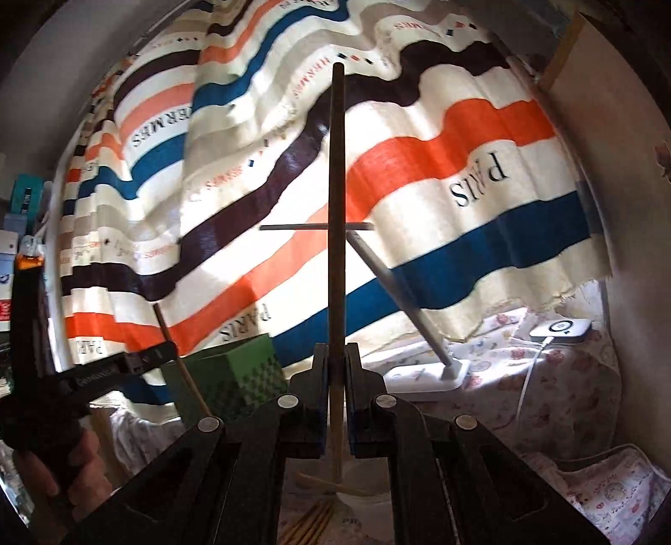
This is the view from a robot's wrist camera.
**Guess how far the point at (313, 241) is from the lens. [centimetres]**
The depth is 42.5 cm.

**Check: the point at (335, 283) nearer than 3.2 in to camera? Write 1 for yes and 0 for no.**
0

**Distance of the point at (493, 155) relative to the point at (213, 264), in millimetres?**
452 mm

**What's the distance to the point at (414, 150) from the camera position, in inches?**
The depth is 11.4 in.

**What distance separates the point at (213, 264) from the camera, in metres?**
It's roughly 0.426 m from the lens.

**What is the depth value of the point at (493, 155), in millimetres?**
The point at (493, 155) sits about 225 mm away.

